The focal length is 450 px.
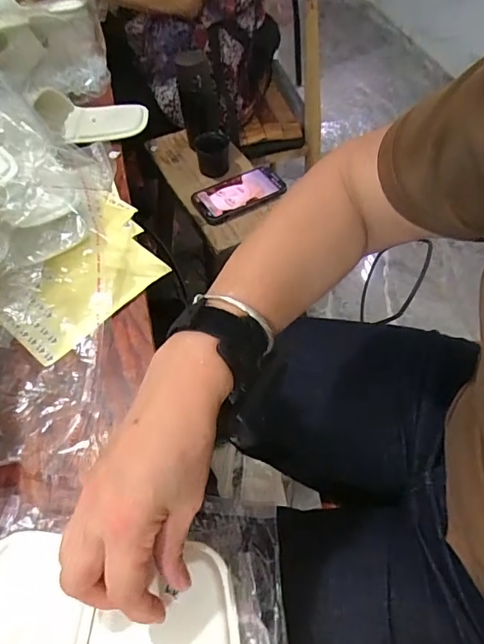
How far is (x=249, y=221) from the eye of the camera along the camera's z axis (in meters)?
0.768

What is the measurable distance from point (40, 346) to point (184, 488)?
0.239 metres

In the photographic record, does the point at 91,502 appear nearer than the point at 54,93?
Yes

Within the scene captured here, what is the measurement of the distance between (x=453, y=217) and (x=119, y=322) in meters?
0.301

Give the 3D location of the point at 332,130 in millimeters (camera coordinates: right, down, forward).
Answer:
(351, -749, 1738)

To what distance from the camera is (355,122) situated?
178.1 cm

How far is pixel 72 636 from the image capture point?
0.283 metres

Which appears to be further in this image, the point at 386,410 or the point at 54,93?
the point at 54,93

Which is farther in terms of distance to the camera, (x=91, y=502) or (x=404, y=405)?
(x=404, y=405)

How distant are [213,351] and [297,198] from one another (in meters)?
0.138

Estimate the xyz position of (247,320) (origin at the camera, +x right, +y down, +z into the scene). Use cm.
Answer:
(0.4, -0.1, 29.1)

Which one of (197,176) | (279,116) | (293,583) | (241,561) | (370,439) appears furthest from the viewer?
(279,116)

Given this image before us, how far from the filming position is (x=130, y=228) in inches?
19.87

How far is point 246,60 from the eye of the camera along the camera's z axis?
0.952 m

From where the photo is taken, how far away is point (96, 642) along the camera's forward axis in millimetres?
270

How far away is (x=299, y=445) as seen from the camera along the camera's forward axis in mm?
491

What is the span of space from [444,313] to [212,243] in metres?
0.792

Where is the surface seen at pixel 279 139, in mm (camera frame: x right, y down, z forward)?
(86, -420, 1022)

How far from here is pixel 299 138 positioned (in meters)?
1.031

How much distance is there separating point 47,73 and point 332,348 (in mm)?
605

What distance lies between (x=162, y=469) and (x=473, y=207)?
0.237 meters

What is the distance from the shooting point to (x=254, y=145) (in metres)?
1.008

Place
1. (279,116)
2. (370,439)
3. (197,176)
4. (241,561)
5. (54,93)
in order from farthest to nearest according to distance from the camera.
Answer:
(279,116)
(197,176)
(54,93)
(370,439)
(241,561)
